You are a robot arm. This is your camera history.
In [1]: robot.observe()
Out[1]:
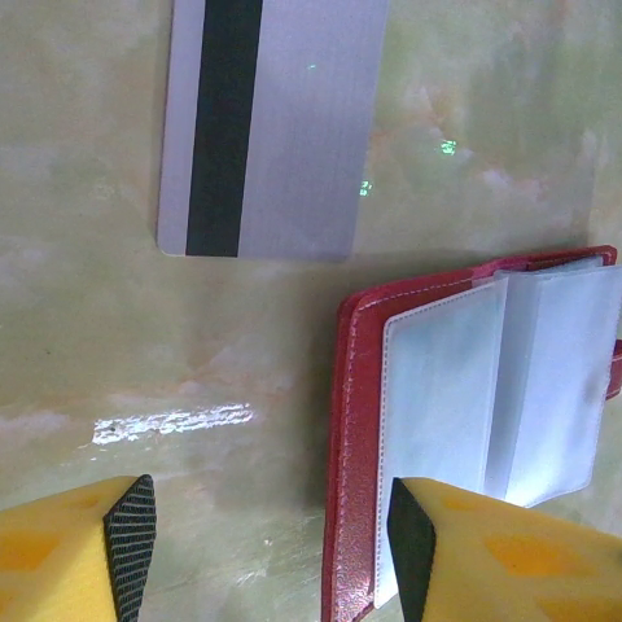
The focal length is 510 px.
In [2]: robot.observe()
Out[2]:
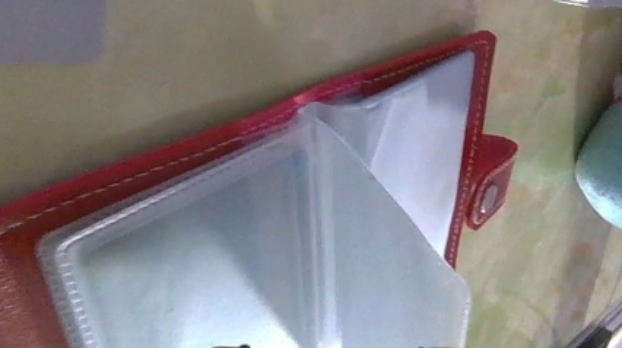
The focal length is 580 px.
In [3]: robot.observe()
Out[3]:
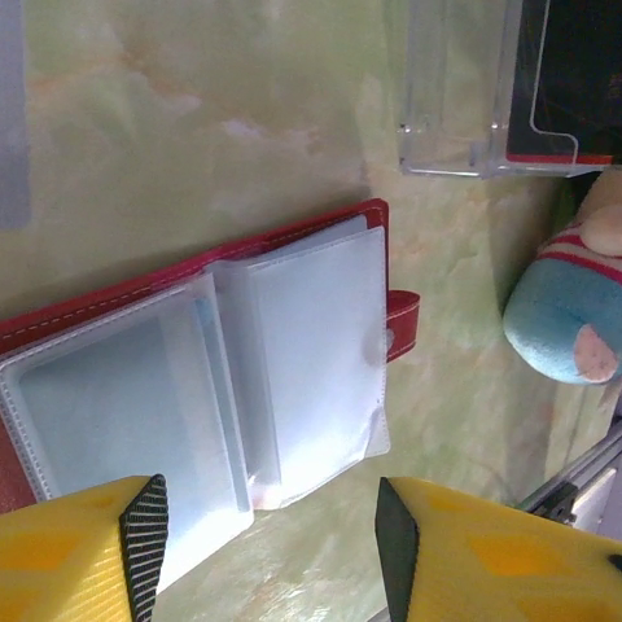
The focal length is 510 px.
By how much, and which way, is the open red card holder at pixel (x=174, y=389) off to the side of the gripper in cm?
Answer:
left: 2.7 centimeters
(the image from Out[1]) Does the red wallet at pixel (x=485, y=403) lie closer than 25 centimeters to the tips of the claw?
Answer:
yes
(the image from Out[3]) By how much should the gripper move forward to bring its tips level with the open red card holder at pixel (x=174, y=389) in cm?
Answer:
4.3 centimeters
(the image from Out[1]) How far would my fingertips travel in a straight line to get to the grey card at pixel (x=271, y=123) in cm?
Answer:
7.2 centimeters
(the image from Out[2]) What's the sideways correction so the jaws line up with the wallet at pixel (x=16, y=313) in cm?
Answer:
left: 5.6 centimeters
